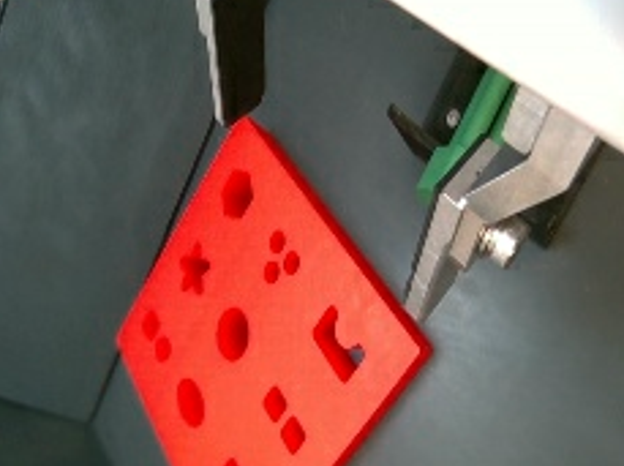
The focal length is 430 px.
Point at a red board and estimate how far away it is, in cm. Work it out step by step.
Position in the image: (260, 347)
Opposite edges: (149, 280), (355, 446)
Apparent span = √((355 − 149)² + (446 − 280)²) = 265 px
Physical span ≈ 24.3 cm
Distance = focal length × physical span / apparent span = 430 × 24.3 / 265 = 39.4 cm
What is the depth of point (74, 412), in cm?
53.2
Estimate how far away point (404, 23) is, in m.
0.38
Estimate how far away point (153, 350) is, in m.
0.43
